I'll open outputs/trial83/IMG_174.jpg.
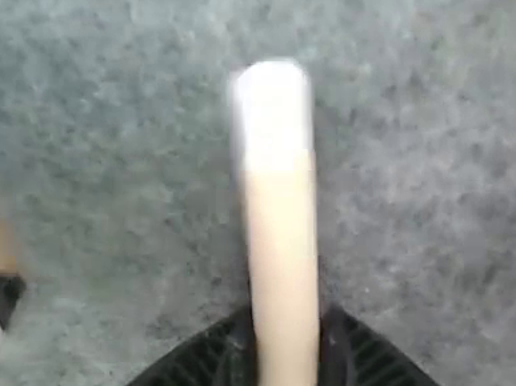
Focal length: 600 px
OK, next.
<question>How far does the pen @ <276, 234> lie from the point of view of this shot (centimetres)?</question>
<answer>About 12.5 cm</answer>
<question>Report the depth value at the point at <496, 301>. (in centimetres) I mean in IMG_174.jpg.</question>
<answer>About 14.2 cm</answer>
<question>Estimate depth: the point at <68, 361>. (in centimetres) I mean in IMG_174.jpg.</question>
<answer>About 16.3 cm</answer>
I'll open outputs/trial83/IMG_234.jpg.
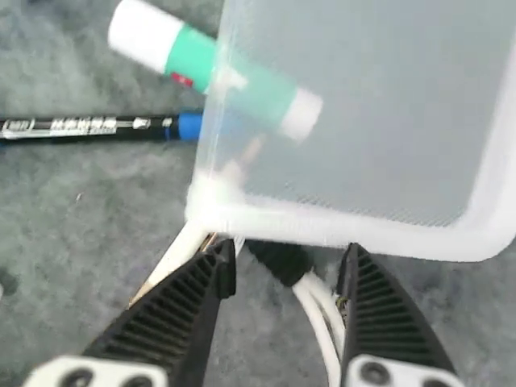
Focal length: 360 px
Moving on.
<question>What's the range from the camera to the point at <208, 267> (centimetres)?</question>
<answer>About 11.7 cm</answer>
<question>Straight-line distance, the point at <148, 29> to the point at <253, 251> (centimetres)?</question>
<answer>About 9.5 cm</answer>
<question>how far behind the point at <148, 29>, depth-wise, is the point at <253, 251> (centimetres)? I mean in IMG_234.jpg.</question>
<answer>About 3.0 cm</answer>
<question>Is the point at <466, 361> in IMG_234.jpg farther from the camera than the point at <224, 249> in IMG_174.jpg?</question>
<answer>Yes</answer>
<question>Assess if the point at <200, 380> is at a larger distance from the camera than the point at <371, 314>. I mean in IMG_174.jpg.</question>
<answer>No</answer>
